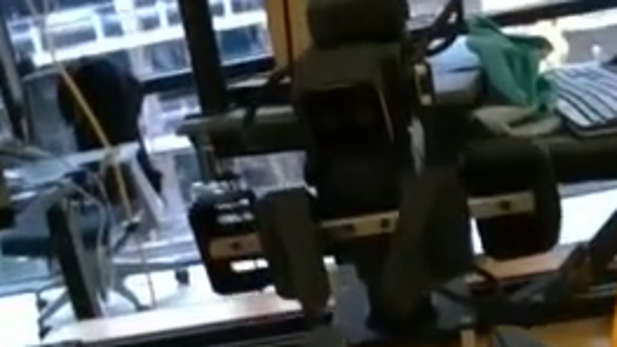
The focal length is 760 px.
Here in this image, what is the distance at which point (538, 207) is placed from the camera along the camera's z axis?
1.241 ft

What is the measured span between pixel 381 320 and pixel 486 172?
314mm

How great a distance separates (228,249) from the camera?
416 millimetres

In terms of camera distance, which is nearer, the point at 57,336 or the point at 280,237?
the point at 280,237

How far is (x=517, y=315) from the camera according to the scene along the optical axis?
0.640m

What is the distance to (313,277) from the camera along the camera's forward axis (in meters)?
0.364

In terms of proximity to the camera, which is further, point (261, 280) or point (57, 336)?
point (57, 336)

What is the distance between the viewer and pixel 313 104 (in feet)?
1.300

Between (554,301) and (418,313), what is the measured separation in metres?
0.117

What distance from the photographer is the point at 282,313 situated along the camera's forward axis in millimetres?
734

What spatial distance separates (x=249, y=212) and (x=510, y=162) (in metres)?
0.139

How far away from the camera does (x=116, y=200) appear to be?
2722 mm

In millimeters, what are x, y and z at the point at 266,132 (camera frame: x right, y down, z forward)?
(-59, -57, 1099)

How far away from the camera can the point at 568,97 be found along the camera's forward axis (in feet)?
3.498

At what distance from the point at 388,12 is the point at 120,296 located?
256.5 cm

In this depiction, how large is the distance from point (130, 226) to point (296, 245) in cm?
258.2

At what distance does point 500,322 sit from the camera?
642 mm

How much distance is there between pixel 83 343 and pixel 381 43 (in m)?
0.485

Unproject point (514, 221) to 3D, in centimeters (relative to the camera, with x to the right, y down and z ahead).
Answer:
(10.7, 2.5, 38.6)

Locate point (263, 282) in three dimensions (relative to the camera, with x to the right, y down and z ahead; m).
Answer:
(-0.025, 0.062, 0.428)
